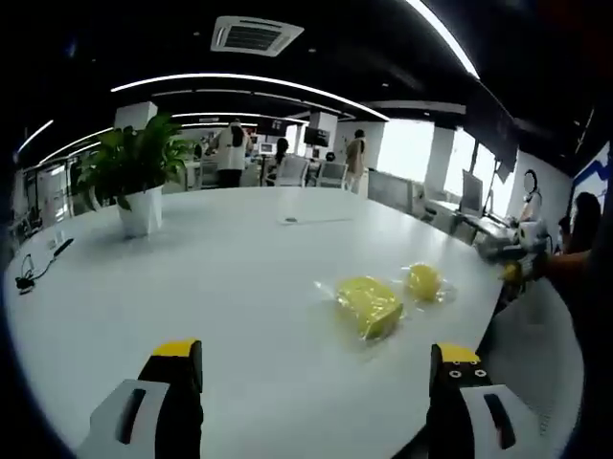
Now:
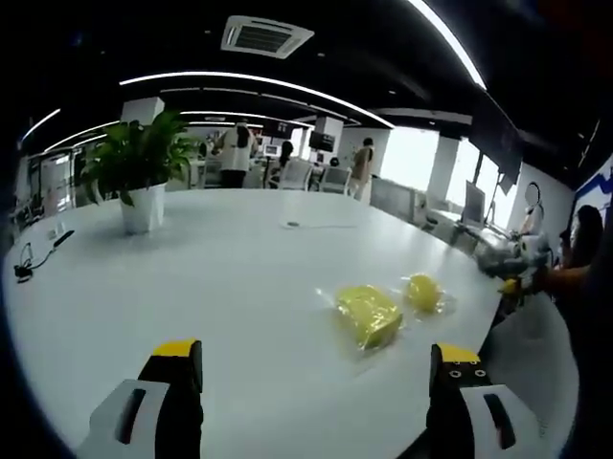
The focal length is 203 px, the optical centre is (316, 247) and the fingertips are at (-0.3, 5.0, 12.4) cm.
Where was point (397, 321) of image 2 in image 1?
[398, 311]
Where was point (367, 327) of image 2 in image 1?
[367, 317]
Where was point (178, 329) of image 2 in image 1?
[176, 329]
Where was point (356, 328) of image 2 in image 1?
[357, 319]
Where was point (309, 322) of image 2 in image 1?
[309, 316]
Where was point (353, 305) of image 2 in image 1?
[353, 296]
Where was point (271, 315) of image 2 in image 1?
[271, 310]
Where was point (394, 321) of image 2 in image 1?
[394, 311]
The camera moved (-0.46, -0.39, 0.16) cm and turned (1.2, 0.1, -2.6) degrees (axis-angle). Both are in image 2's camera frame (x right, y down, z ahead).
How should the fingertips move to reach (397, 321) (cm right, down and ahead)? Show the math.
In image 1: (398, 311)
Lens distortion: small
With the camera's turn undone = (398, 311) rotated by (-1.2, -0.1, 2.6) degrees = (395, 319)
Shift in x = 395 - 397 = -2 px, too small to triangulate
Depth ≈ 26.7 cm
Right of the camera ≈ 12.0 cm
Down from the camera ≈ 11.0 cm
From the fingertips = (right, down, depth) - fingertips = (12.0, 11.0, 26.7) - (-0.3, 5.0, 12.4) = (12.3, 6.0, 14.3) cm
Would the fingertips close on that exact spot? no
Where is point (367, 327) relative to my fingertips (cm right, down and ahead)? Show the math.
In image 1: (367, 317)
Lens distortion: small
With the camera's turn undone = (367, 317) rotated by (-1.2, -0.1, 2.6) degrees = (364, 324)
Shift in x = 364 - 367 = -3 px, too small to triangulate
Depth ≈ 24.0 cm
Right of the camera ≈ 6.5 cm
Down from the camera ≈ 10.3 cm
From the fingertips = (right, down, depth) - fingertips = (6.5, 10.3, 24.0) - (-0.3, 5.0, 12.4) = (6.8, 5.3, 11.6) cm
Would the fingertips close on that exact spot? no
